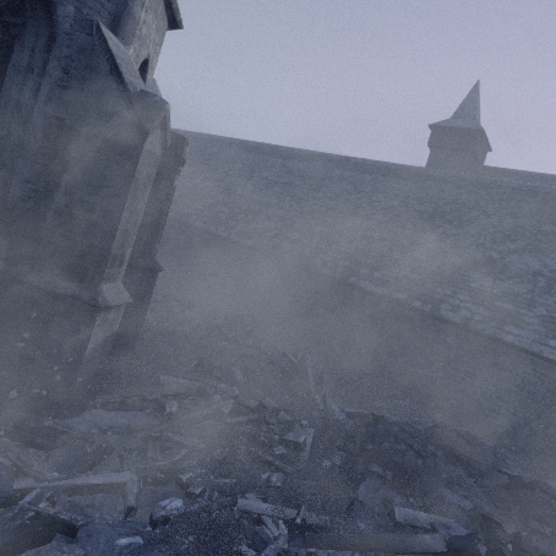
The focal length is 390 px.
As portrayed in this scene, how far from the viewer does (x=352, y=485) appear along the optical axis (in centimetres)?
659

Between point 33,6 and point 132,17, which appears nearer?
point 33,6

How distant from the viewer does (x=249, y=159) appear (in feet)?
80.9

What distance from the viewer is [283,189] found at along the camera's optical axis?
20.7m

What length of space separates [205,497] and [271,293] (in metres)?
10.6

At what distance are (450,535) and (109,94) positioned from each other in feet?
26.4

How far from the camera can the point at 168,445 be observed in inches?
275

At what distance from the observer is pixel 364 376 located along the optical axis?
1246cm

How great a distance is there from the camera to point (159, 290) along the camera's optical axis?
16.1 meters

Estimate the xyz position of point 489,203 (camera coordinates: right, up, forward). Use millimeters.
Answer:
(9067, 3177, 15622)

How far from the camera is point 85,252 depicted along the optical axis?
6.08 metres

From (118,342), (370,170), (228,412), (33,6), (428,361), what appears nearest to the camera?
(33,6)

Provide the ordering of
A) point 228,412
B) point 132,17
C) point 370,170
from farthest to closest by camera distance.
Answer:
point 370,170
point 228,412
point 132,17

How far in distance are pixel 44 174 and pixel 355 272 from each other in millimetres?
10366

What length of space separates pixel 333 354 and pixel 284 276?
3.68m

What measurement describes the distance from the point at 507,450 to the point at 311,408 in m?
5.83

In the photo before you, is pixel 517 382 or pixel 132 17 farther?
pixel 517 382

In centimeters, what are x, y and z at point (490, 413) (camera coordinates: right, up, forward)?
(607, -381, 1094)

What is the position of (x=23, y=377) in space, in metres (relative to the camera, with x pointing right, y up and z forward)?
(-3.60, -1.38, 6.28)

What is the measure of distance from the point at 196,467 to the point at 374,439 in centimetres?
344

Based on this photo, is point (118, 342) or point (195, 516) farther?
point (118, 342)

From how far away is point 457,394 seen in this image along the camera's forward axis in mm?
11526

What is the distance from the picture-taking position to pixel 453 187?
1726 centimetres
